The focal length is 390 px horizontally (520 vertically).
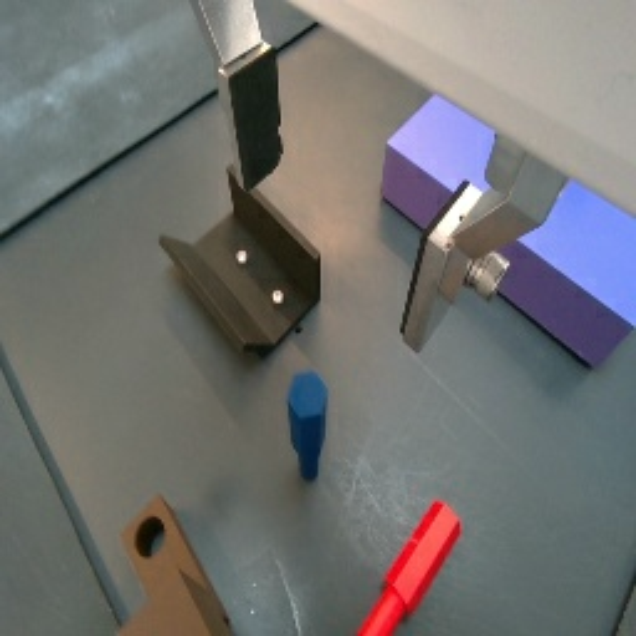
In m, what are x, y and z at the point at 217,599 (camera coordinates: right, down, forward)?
(-0.061, 0.138, 0.250)

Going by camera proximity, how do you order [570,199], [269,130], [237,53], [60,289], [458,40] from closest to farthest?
[458,40] < [237,53] < [269,130] < [570,199] < [60,289]

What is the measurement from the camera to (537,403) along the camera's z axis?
31.4cm

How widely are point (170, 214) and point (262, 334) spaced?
159mm

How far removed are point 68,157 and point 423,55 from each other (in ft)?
1.491

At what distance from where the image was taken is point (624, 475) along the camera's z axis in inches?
11.39

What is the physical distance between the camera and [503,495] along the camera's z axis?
284 mm

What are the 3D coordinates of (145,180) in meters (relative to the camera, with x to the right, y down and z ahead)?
(-0.184, -0.115, 0.429)

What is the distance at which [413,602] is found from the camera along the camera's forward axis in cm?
24.2

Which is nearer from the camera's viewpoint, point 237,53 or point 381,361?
point 237,53

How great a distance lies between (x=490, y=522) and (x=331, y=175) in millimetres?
295

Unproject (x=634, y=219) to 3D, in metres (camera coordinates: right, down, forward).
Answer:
(0.282, -0.064, 0.335)

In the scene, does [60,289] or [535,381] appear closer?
[535,381]

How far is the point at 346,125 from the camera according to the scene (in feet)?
1.527

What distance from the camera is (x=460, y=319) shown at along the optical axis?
349 mm

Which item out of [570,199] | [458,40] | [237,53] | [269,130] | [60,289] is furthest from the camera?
[60,289]

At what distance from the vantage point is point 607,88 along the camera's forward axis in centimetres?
5.5

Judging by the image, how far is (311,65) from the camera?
519 millimetres

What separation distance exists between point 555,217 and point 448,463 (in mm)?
183

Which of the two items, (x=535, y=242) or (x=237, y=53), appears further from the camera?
(x=535, y=242)

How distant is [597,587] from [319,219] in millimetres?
315

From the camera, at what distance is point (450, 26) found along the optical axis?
6.7 centimetres

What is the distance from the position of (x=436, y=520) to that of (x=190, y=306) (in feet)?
0.804
